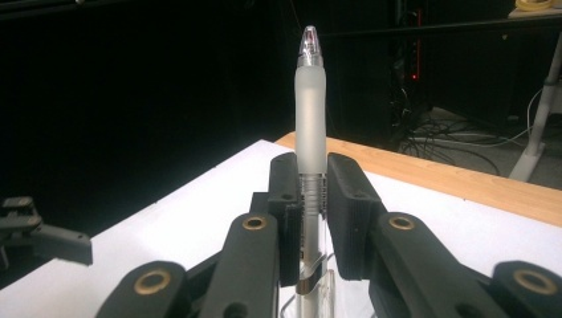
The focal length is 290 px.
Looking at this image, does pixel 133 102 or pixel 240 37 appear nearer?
pixel 133 102

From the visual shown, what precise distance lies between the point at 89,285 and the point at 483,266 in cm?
44.3

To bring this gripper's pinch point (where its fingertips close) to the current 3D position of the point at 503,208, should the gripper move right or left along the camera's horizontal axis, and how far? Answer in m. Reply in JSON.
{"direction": "right", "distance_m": 0.271}

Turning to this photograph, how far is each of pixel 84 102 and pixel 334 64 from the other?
45.07 inches

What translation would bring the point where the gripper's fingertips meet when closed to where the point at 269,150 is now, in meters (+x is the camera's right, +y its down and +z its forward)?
(-0.031, -0.024, 0.467)

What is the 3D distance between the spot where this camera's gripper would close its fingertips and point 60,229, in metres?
0.20

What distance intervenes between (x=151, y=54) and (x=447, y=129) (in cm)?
175.5

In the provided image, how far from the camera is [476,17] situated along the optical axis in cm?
148.5

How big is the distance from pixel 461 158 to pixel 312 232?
69.97 inches

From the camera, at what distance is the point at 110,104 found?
0.85m

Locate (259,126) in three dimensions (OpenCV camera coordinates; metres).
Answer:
(-0.093, -0.139, 1.240)

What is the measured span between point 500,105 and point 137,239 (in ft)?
5.70

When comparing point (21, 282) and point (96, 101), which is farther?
point (96, 101)

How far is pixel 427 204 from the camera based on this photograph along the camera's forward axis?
1.202 ft

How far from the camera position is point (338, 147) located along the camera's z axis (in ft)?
1.89

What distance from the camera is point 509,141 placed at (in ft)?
5.17

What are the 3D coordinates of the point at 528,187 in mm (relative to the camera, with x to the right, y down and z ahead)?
(332, 38, 383)

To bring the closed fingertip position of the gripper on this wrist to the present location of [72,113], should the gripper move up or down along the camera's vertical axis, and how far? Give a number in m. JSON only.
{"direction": "up", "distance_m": 0.132}

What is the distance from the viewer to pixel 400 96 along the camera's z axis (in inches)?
69.81

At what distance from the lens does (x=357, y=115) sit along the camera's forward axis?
1.63 m

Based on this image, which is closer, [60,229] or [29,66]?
[60,229]

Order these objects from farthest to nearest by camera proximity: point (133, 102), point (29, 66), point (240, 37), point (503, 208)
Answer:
point (240, 37), point (133, 102), point (29, 66), point (503, 208)

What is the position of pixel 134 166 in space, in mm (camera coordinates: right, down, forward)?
(-463, 24, 909)

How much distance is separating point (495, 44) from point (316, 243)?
172.1cm

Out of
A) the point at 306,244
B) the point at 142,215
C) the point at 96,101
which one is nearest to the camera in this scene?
the point at 306,244

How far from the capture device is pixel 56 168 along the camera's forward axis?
77.4 cm

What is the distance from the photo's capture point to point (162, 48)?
936mm
